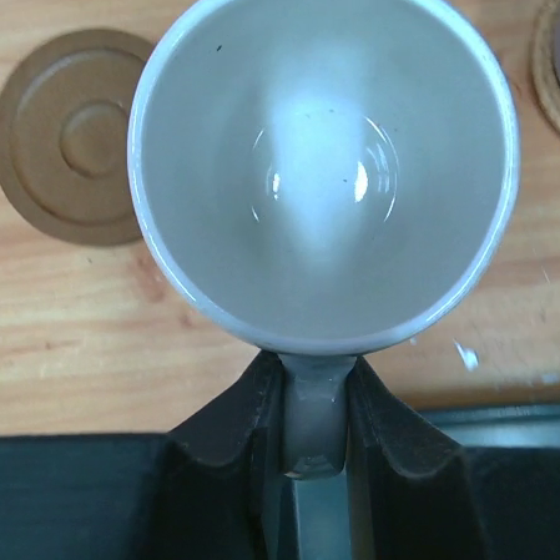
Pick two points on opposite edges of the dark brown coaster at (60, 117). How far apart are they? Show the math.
Actual size ≈ 10.5 cm
Edges: (62, 239), (75, 32)
Size in pixels = √((75 - 62)² + (239 - 32)²) = 207 px
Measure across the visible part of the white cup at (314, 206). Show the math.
Actual size ≈ 8.0 cm
Edges: (180, 290), (507, 86)
Size in pixels = √((507 - 180)² + (290 - 86)²) = 385 px
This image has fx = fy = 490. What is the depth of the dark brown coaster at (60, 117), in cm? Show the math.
Depth = focal length × actual size / size in pixels = 490 × 10.5 / 207 = 24.9 cm
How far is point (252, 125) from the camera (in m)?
0.123
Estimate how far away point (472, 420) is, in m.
0.233
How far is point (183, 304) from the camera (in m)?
0.252
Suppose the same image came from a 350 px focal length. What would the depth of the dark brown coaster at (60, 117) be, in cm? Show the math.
Depth = focal length × actual size / size in pixels = 350 × 10.5 / 207 = 17.8 cm
